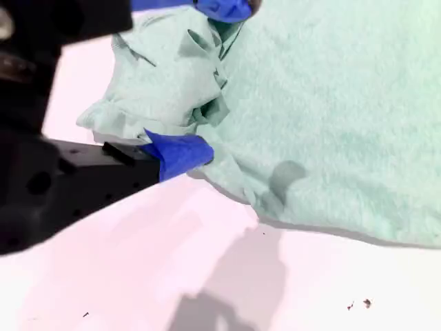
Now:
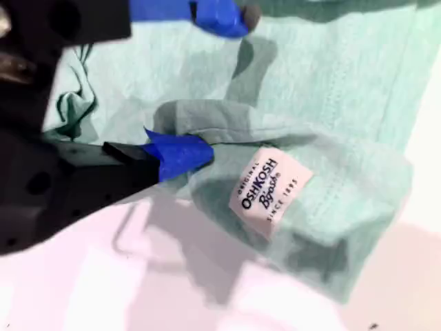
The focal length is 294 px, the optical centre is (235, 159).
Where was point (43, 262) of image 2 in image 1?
[124, 248]
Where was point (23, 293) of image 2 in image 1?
[78, 288]
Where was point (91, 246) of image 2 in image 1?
[197, 226]
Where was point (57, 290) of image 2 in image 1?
[135, 278]
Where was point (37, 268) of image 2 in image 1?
[112, 256]
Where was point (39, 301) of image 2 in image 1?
[102, 294]
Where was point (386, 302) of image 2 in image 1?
out of view
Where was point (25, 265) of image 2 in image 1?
[94, 255]
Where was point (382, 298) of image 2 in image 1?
out of view
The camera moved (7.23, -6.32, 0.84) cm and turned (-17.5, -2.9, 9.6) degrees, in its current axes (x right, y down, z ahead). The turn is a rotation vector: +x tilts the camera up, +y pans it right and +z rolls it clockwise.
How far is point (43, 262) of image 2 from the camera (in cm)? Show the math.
Same point in image 1: (124, 248)
Lens distortion: too large to triangulate
Depth by eye ≈ 20.4 cm
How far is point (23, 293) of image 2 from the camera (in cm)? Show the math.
Same point in image 1: (78, 288)
Lens distortion: too large to triangulate
Depth by eye ≈ 22.3 cm
